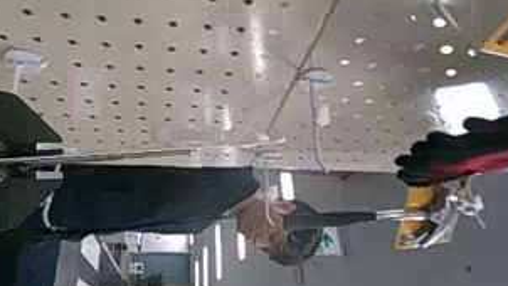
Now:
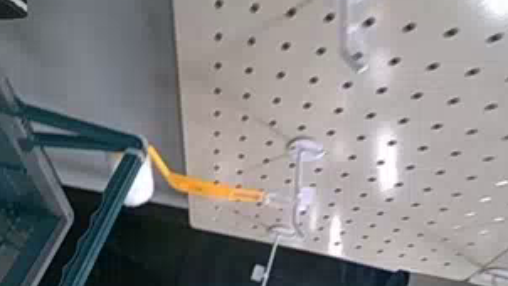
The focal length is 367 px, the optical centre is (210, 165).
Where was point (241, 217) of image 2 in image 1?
hidden
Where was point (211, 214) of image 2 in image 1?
out of view
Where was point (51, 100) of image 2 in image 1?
out of view
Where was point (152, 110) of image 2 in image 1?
out of view
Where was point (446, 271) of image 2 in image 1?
[230, 161]
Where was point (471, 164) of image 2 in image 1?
[192, 58]
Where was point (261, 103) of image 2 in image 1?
out of view
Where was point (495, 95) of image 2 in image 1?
out of view
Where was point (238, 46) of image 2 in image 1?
out of view
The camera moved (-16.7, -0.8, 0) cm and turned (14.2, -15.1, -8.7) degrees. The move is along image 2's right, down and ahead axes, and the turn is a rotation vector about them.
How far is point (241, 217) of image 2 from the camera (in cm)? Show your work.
Same point in image 1: hidden, so can't triangulate
Depth ≈ 51.6 cm
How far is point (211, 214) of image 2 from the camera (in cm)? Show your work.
Same point in image 1: out of view, so can't triangulate
Depth ≈ 52.8 cm
